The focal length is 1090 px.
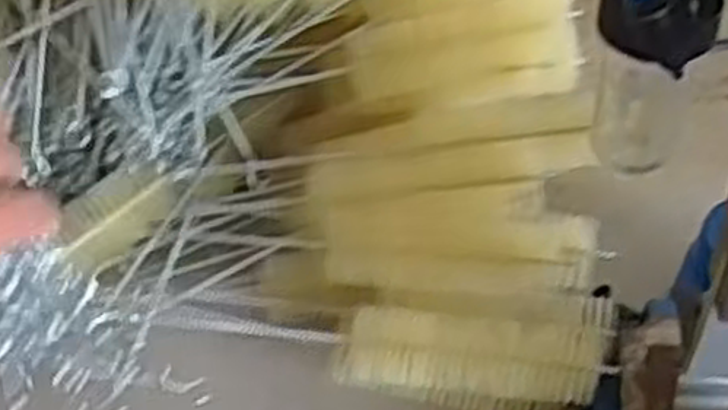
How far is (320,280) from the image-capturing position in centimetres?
53.6

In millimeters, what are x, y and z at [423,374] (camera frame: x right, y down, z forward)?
(28, 78, 495)

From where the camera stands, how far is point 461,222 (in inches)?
20.10

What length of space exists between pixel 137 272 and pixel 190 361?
5.5 centimetres

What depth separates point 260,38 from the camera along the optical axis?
0.570 m

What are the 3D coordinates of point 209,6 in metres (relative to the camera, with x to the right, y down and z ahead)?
(-0.071, -0.091, 0.526)

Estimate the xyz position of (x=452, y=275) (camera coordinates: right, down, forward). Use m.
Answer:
(0.042, 0.033, 0.513)

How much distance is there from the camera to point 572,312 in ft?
1.650

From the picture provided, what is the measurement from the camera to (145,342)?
0.539 meters

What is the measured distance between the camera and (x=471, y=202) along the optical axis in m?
0.509

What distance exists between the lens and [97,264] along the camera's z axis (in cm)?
56.4

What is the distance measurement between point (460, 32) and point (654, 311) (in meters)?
0.177

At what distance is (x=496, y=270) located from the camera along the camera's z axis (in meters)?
0.509

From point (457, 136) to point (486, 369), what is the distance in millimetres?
110

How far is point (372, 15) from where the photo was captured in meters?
0.585
